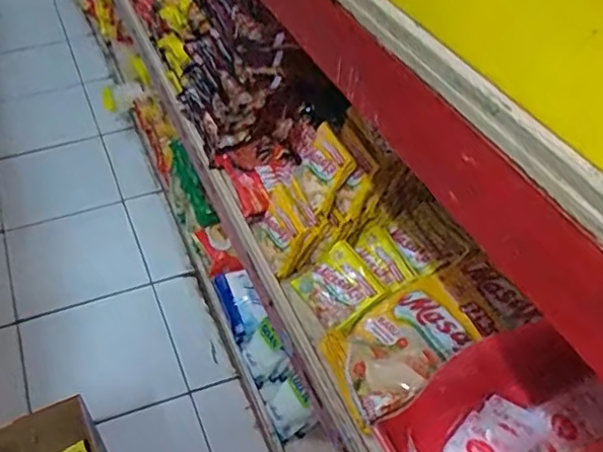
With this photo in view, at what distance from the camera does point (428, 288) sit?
2.161ft

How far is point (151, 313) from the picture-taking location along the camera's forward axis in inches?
50.35

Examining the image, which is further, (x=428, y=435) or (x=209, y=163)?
(x=209, y=163)

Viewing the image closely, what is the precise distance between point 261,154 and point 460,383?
1.402 ft

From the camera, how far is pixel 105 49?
1.874 metres

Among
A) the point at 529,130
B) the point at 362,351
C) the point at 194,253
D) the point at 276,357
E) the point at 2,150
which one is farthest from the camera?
the point at 2,150

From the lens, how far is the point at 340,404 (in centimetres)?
61.0

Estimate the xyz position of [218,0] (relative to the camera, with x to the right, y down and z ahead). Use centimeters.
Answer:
(-10.4, -27.5, 78.2)

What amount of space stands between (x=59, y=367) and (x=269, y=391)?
47.6cm

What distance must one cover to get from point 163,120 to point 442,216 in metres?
0.950

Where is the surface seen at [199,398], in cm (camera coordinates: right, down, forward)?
(-19.6, 33.3, 113.7)

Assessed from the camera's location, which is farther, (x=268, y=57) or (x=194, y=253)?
(x=194, y=253)

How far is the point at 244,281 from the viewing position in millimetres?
1168

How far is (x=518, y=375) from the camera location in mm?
597

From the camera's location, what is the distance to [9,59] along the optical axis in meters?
2.117

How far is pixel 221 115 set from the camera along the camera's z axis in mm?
814

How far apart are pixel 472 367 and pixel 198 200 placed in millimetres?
794

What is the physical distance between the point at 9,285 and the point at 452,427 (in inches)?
52.70

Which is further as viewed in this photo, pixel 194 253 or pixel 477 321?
pixel 194 253

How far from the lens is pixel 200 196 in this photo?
1.237 m

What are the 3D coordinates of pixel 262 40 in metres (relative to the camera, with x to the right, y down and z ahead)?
(-0.048, -0.215, 0.744)

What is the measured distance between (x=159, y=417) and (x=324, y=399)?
1.984 ft

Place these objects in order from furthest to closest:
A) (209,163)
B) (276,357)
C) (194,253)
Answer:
(194,253) → (276,357) → (209,163)
